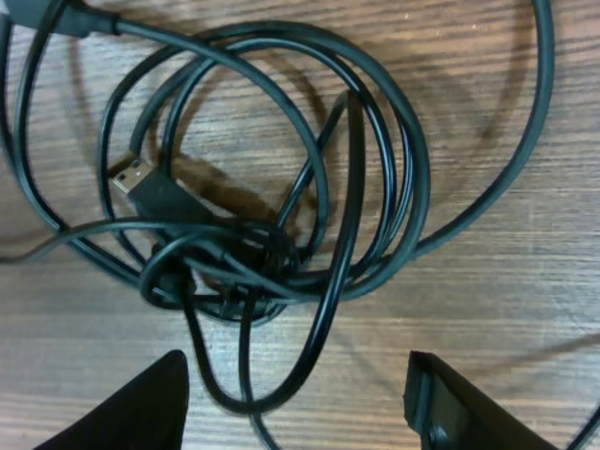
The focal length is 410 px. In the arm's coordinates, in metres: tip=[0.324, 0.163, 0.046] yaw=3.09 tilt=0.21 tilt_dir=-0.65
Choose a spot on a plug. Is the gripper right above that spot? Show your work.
Plug: pixel (144, 187)
Spot straight below the gripper: (322, 302)
Gap right in the picture: about -0.060 m
Gap up in the picture: about 0.031 m
Picture right, in the arm's axes = (cos(yaw), sin(yaw)) = (cos(3.09), sin(3.09)) = (-0.999, 0.052)
Picture up, in the arm's axes = (-sin(yaw), cos(yaw)) = (-0.052, -0.999)
Move = gap right * picture right + gap up * picture up = -0.060 * (-0.999, 0.052) + 0.031 * (-0.052, -0.999) = (0.058, -0.034) m
Target = tip + move = (0.324, 0.163) + (0.058, -0.034) = (0.382, 0.129) m
Distance to move = sqrt(0.058^2 + (-0.034)^2) = 0.067 m
Lined up (within 0.02 m)? 0.067 >= 0.02, so no
